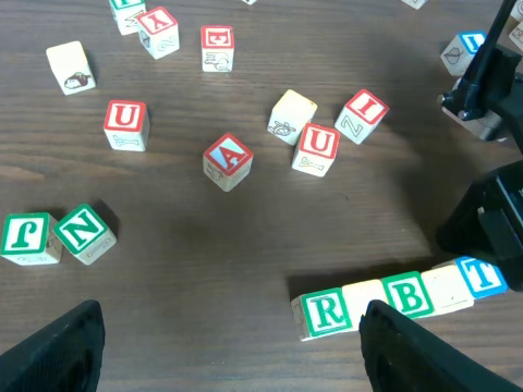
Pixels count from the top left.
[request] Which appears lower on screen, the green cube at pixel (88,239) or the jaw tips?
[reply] the jaw tips
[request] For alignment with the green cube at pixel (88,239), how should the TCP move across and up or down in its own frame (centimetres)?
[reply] left: 9.7cm, down: 6.2cm
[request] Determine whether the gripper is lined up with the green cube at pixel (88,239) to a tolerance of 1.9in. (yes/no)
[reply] no
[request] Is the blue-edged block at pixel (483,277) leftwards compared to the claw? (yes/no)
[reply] no
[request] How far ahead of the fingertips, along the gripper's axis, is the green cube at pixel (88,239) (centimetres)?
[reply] 13.6cm
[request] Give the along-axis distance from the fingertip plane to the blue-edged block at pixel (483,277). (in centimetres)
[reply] 13.2cm
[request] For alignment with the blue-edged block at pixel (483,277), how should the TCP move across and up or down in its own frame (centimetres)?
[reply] right: 18.3cm, down: 9.1cm
